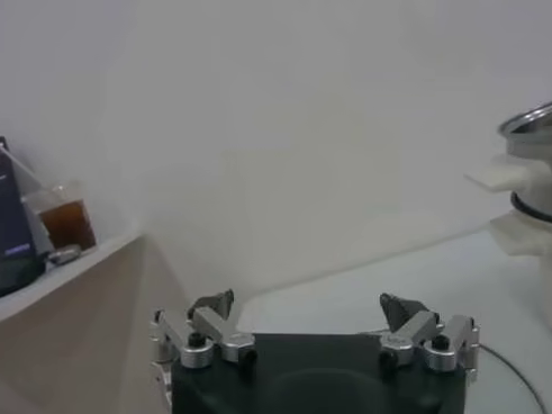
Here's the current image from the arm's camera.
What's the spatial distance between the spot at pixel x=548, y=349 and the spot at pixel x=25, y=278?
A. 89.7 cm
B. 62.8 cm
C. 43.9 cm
B.
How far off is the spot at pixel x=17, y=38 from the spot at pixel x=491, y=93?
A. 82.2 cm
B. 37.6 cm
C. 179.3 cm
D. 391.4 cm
A.
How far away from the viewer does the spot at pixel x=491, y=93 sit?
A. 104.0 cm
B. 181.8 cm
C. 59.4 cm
C.
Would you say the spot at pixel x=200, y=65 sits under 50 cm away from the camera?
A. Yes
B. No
B.
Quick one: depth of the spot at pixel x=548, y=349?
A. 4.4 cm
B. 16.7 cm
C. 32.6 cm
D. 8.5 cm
C.
